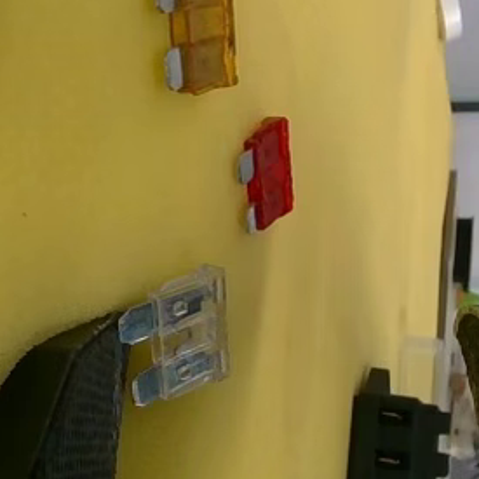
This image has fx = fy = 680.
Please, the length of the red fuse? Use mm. 20 mm
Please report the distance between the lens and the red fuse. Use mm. 130 mm
